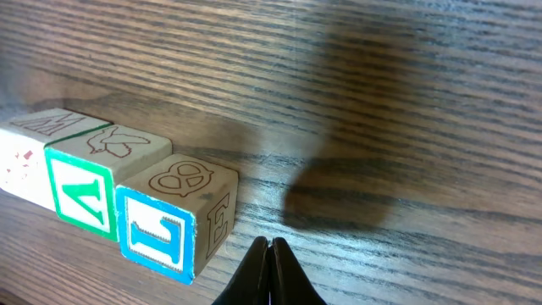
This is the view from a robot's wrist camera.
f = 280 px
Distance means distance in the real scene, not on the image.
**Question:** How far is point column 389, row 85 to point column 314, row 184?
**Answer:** 40 mm

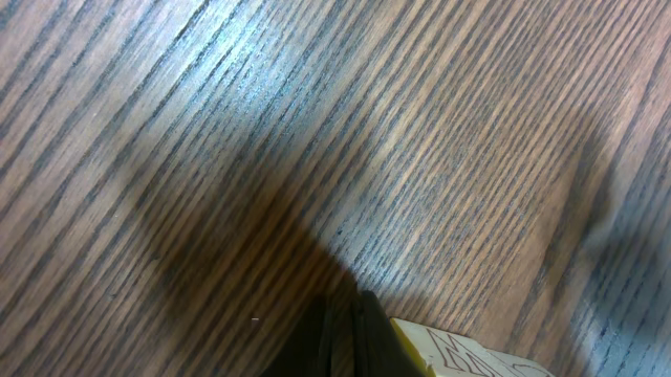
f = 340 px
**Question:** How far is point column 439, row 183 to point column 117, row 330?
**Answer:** 94 mm

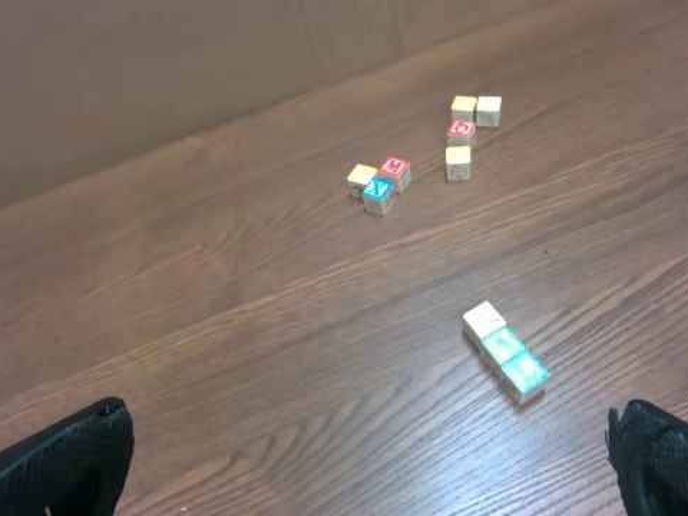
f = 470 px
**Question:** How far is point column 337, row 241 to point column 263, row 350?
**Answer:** 159 mm

